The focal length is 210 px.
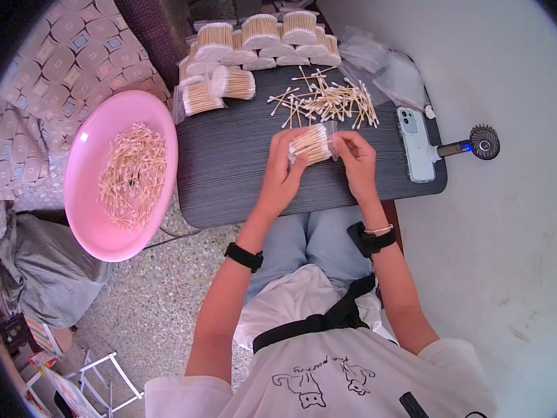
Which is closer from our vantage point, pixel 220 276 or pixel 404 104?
pixel 220 276

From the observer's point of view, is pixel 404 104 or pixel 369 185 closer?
pixel 369 185

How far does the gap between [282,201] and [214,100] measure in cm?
22.1

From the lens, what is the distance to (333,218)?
1.357ft

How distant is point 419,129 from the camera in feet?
1.21

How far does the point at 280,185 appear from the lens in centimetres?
31.0

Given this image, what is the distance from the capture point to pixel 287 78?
36.6 centimetres

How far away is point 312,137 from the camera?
1.020ft

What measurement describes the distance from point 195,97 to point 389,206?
0.75 metres

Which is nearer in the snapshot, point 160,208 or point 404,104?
point 160,208

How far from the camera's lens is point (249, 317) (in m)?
0.38

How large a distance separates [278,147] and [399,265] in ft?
0.88

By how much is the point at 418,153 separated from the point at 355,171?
0.608 ft

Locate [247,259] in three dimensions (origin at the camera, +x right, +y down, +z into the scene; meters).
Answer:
(-0.049, 0.078, 0.321)

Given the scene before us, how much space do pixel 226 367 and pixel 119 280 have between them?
0.98 meters

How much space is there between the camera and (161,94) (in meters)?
0.40

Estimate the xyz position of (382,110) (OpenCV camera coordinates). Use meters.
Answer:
(0.212, -0.210, 0.374)

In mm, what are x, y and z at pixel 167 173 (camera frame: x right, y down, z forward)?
(-184, -60, 316)

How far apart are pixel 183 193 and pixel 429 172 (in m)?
0.50

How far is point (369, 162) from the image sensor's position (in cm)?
31.4

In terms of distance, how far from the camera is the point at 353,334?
304 mm
